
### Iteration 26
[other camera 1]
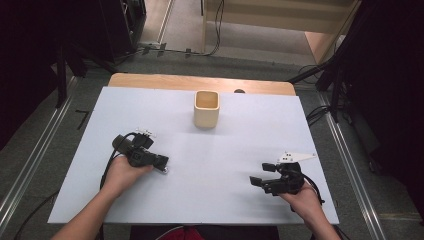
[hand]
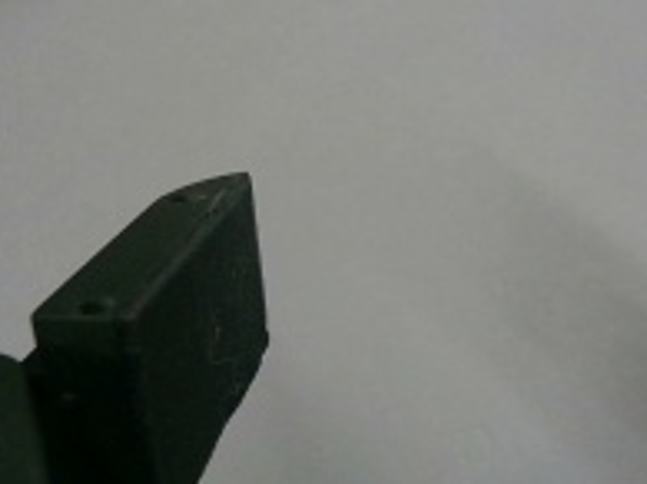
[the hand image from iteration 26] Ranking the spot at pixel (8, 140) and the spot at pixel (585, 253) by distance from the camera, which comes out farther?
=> The spot at pixel (8, 140).

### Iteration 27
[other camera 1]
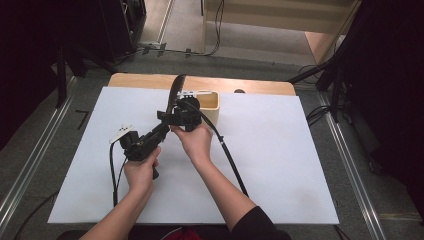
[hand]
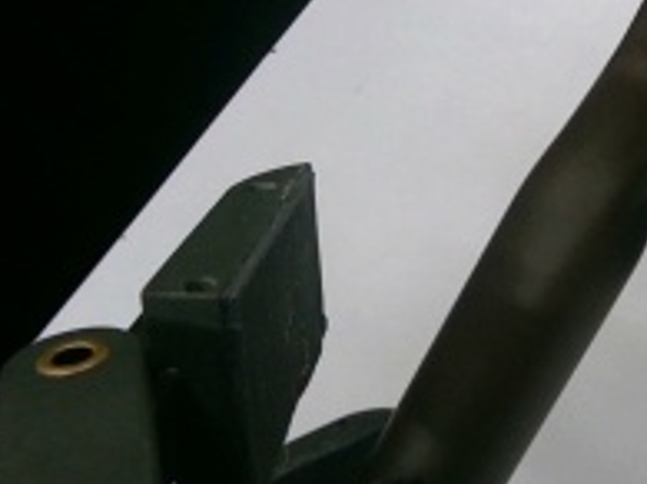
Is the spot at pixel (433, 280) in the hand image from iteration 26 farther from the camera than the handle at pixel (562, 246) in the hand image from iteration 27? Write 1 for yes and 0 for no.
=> 1
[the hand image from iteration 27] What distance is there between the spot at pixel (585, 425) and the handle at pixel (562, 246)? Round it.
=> 13 cm.
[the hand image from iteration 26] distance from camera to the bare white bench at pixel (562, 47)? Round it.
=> 18 cm.
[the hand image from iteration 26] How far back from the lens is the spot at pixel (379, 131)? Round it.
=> 19 cm.
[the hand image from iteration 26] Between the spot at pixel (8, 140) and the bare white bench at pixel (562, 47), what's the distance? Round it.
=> 19 cm.
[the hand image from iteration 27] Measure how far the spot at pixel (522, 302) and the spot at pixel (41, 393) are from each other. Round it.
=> 6 cm.
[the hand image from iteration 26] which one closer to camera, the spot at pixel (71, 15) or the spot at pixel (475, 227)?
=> The spot at pixel (475, 227).
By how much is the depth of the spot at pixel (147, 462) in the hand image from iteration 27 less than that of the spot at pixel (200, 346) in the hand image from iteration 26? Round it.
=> 3 cm.
